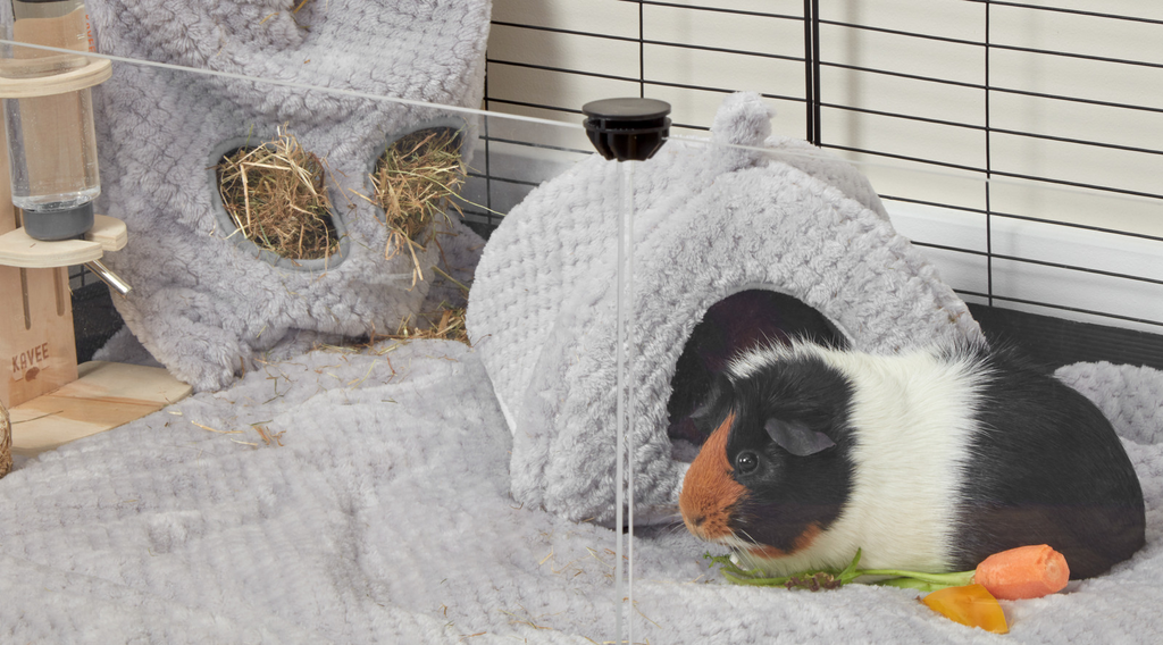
Does a 1 centimetre opening suffice to grasp the green leafy treat at 837,577 across its width? nope
What is the length of the green leafy treat at 837,577 at its widest or tallest, whichever is longer? A rough figure will do. Write numbers in words. fourteen centimetres
How far would I have to move to get from the hay pile at 418,189 to the green leafy treat at 837,577 in a straight line? A rough figure will do. Write numbers in words. thirty-five centimetres
Please, the length of the hay pile at 418,189? A rough figure will do. Write numbers in words. ten centimetres
